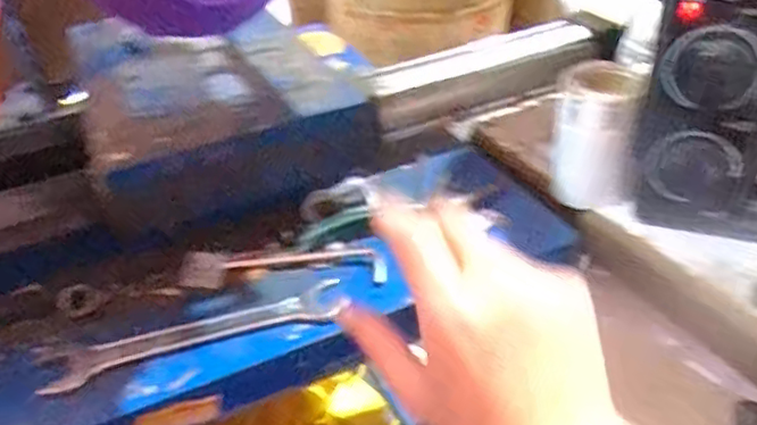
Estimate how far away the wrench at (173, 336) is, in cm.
47.7
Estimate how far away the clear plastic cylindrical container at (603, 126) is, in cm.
56.5
